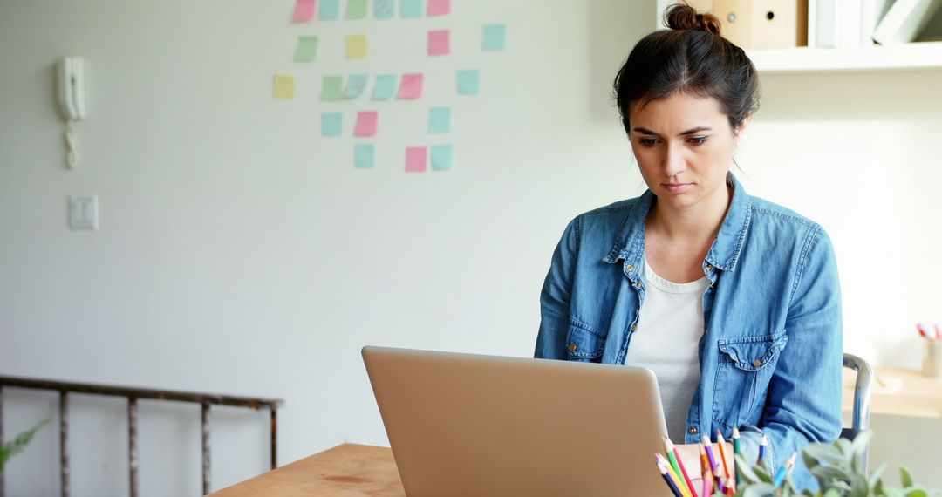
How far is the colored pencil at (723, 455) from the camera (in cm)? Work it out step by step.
Opposite edges: (719, 430), (726, 486)
True size across the view ≈ 4.1 cm
Size in pixels = √((726 − 719)² + (486 − 430)²) = 56 px
Focal length ≈ 920 px
Distance from the camera = focal length × true size / size in pixels = 920 × 4.1 / 56 = 67.4 cm
